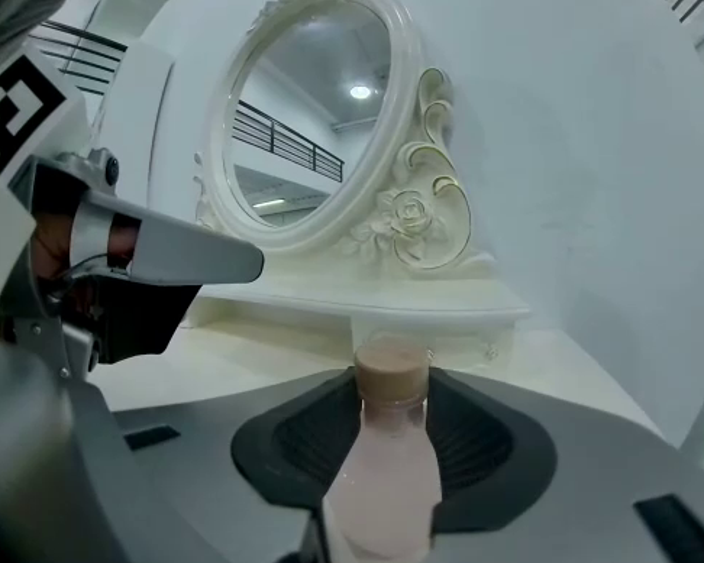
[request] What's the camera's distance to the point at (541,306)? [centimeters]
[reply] 25.2
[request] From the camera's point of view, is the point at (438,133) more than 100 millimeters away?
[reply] Yes
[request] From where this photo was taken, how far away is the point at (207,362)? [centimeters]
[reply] 29.6
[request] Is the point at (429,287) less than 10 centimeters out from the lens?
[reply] No
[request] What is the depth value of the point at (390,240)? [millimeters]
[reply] 309
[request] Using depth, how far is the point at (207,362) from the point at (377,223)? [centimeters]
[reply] 32.4
